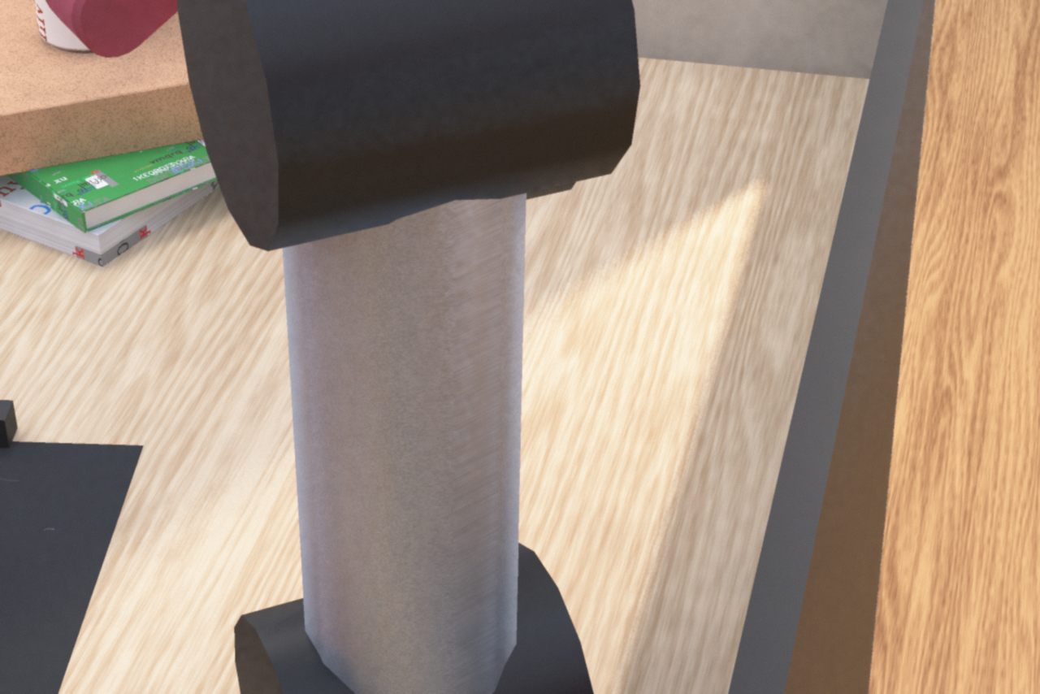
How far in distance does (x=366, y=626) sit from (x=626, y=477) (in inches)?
14.56

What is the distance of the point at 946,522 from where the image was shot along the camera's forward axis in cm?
231.6

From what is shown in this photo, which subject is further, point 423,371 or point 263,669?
point 263,669

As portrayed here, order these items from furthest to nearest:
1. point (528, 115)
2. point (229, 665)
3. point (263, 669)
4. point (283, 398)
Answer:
1. point (283, 398)
2. point (229, 665)
3. point (263, 669)
4. point (528, 115)

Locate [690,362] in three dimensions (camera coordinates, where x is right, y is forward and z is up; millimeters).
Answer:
(92, 1235, -9)

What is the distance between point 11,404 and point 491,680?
441mm

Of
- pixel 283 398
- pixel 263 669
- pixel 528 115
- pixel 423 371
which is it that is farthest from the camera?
pixel 283 398

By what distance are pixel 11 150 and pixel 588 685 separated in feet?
2.066

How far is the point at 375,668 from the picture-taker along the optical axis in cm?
81.1

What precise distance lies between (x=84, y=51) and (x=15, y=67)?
0.137ft

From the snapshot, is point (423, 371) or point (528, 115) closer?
point (528, 115)

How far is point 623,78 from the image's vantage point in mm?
669

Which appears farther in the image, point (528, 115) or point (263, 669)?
point (263, 669)

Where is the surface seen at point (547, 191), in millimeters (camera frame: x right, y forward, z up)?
(11, 895, 61)

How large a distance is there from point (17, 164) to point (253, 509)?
0.321 meters

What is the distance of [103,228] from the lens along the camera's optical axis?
1316mm

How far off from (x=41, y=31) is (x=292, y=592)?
1.539 feet

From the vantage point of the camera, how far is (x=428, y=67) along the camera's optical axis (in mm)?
645

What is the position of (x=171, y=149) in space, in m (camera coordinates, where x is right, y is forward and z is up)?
(-0.209, 1.362, 0.118)

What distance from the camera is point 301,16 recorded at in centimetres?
63.4

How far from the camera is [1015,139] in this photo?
116.85 inches

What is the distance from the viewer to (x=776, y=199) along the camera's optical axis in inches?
54.17

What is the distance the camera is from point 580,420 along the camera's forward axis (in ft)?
3.912
